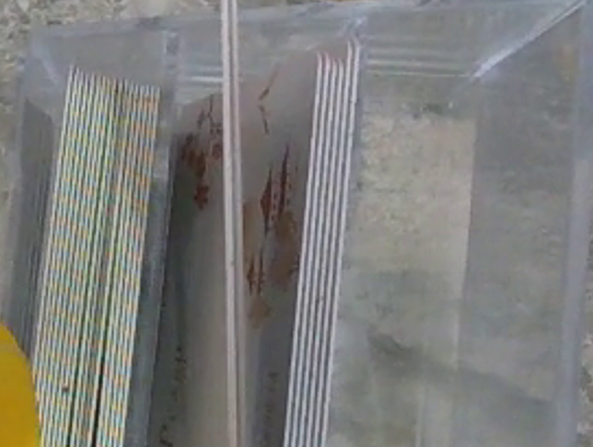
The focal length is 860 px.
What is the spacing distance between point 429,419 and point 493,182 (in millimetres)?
51

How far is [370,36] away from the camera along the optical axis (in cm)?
19.1

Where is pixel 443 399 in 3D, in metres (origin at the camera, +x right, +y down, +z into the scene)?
(0.030, 0.036, 0.178)

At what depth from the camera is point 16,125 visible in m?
0.207

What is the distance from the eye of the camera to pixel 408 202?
7.29 inches

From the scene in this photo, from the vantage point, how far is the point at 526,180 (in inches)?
7.13

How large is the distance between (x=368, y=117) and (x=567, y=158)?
4.2 centimetres

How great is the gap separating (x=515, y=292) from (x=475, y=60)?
50 mm

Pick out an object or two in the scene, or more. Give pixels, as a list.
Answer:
- clear box [524,274]

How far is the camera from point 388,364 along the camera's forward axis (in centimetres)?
18.1

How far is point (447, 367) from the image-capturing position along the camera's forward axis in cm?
17.9

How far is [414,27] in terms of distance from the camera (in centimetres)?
18.9

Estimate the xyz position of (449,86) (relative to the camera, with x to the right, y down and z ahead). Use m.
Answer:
(0.032, -0.029, 0.187)

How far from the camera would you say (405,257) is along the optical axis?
0.184 m

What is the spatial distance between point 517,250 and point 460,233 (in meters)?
0.012
